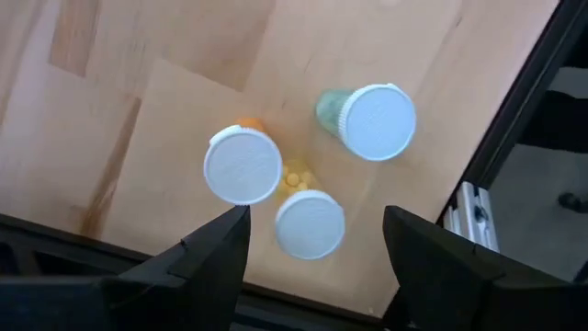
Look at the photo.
<question>Grasp planning: width of the white cap at (x=310, y=216)? Tell me briefly.</question>
<answer>Around 29 mm, I'd say.</answer>
